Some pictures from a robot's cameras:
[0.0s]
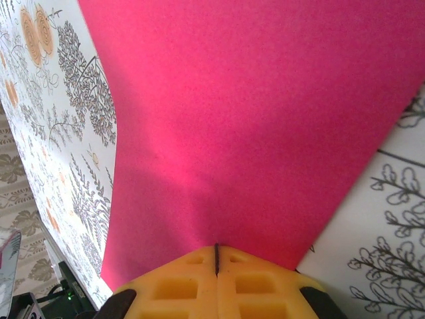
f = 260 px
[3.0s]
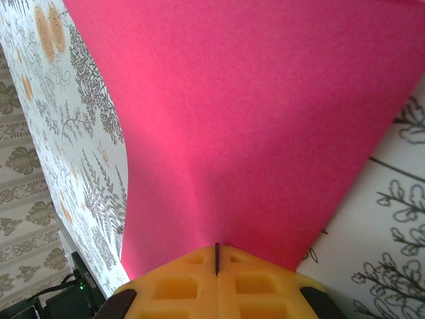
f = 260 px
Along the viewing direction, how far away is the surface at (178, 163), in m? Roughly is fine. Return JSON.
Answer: {"value_m": 0.10}
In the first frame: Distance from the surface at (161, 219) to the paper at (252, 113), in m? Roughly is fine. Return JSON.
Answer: {"value_m": 0.07}
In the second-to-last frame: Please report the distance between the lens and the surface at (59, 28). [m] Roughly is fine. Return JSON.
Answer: {"value_m": 0.15}
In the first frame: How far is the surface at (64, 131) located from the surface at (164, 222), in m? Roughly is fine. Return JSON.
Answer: {"value_m": 0.14}
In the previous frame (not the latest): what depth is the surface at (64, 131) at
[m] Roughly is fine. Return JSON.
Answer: {"value_m": 0.20}
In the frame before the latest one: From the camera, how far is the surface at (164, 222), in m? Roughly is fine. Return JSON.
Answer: {"value_m": 0.12}
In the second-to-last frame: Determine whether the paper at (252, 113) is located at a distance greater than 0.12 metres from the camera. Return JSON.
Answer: {"value": false}
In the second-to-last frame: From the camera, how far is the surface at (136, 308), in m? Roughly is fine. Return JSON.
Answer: {"value_m": 0.06}
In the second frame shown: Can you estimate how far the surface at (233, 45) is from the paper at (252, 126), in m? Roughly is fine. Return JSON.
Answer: {"value_m": 0.02}
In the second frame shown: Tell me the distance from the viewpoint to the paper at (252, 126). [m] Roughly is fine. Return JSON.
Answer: {"value_m": 0.07}
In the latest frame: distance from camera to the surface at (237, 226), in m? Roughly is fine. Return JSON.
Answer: {"value_m": 0.08}
